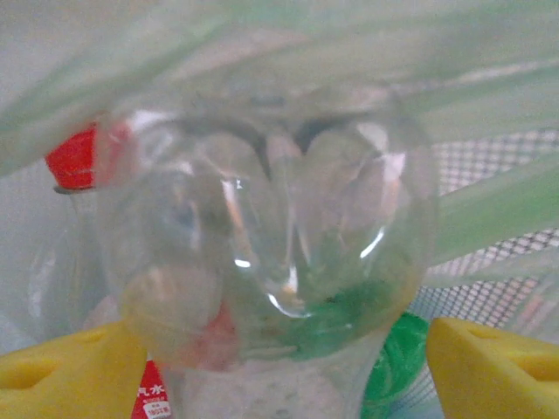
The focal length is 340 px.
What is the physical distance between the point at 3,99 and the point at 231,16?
213mm

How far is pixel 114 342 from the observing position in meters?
0.080

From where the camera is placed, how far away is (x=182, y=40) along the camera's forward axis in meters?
0.322

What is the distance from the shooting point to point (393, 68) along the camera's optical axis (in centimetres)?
33.5

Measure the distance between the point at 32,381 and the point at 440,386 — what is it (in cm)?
9.5

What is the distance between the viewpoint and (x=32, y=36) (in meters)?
0.307

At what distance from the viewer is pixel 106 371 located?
76mm

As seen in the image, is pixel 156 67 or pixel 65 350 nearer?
pixel 65 350

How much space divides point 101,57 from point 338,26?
223mm

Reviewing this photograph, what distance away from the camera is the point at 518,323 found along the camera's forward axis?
290 mm

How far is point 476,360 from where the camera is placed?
72 millimetres

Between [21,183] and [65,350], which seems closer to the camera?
[65,350]

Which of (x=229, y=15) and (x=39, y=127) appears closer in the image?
(x=39, y=127)

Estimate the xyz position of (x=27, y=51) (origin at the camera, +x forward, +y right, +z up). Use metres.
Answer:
(0.302, -0.224, 0.140)

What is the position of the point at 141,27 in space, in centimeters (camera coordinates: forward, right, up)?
(31.5, -12.8, 16.8)

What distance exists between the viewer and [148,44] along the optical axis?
31.5 cm

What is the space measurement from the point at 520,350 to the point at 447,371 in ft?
0.062
